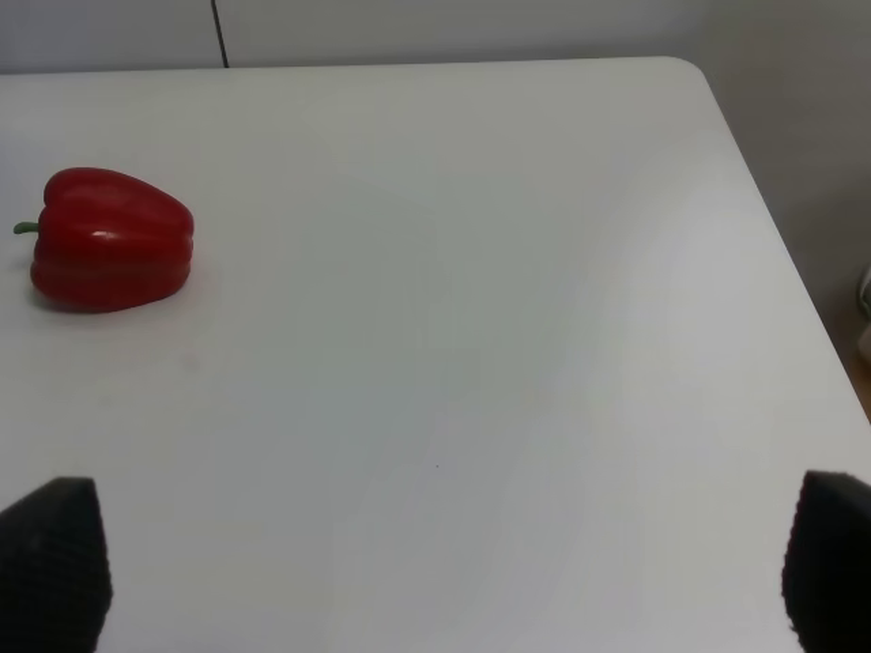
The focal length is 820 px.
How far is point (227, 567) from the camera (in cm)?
39.2
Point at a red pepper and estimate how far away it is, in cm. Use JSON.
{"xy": [110, 241], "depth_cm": 45.1}
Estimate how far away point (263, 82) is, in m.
0.661
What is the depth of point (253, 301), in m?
0.505
